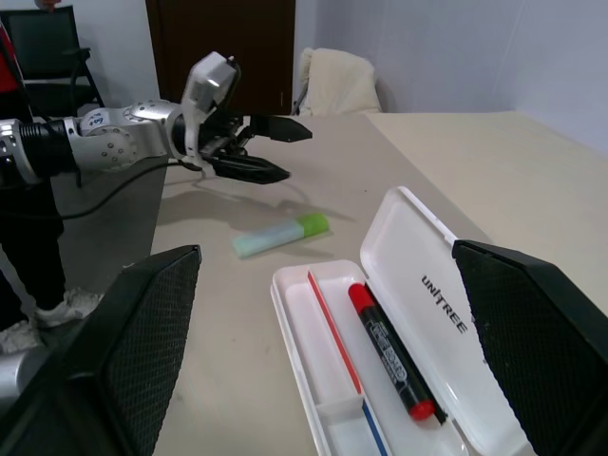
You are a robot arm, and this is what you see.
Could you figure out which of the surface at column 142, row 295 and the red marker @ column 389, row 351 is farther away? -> The red marker @ column 389, row 351.
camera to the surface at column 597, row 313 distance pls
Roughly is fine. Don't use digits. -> Six centimetres.
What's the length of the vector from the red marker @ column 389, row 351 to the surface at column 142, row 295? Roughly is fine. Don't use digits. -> Twenty-six centimetres.
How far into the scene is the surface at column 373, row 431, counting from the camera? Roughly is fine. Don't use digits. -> Twenty-five centimetres.
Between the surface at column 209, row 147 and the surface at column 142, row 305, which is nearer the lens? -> The surface at column 142, row 305.
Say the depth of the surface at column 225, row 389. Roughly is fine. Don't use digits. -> Twenty-eight centimetres.
